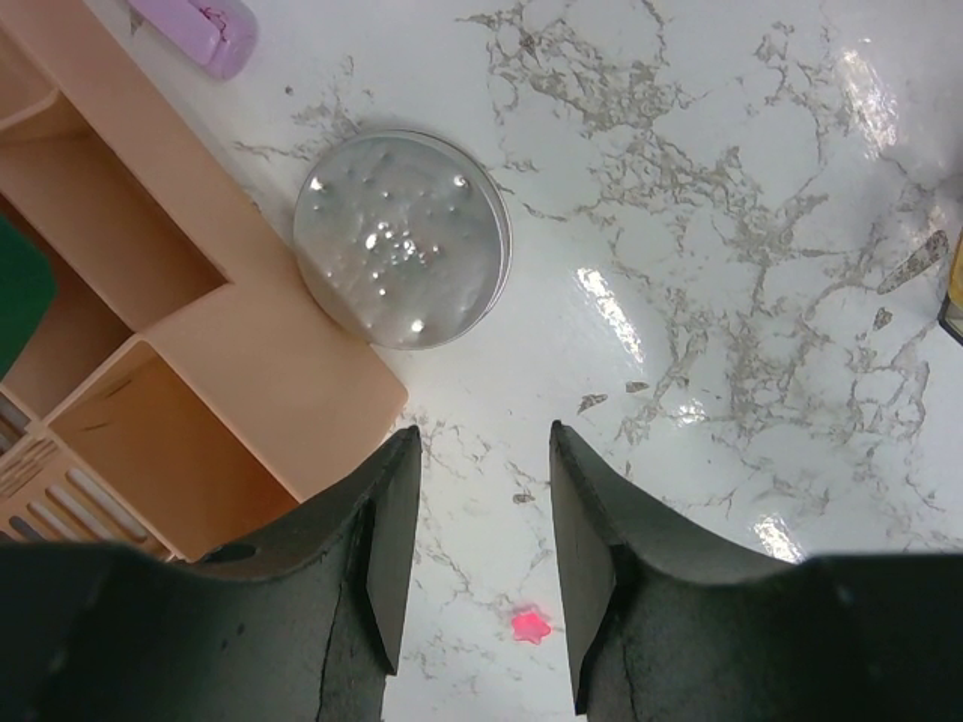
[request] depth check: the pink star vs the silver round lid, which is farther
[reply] the pink star
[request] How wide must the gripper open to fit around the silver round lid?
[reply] 0.085 m
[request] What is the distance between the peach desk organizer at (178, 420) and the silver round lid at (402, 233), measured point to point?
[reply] 0.118 m
